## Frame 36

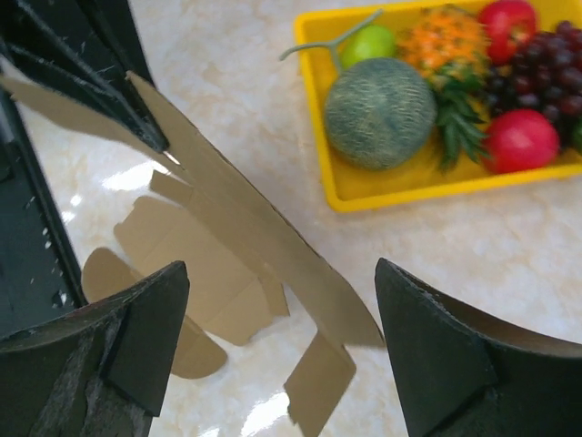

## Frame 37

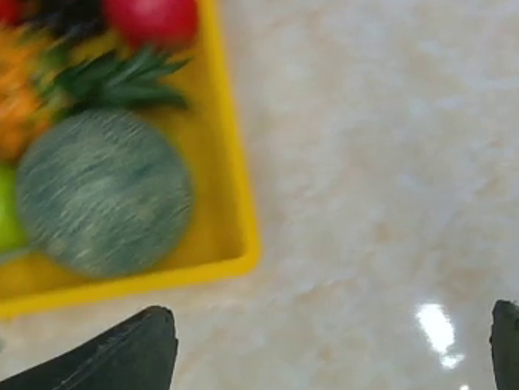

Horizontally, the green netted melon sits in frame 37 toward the left.
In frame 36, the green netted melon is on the right.
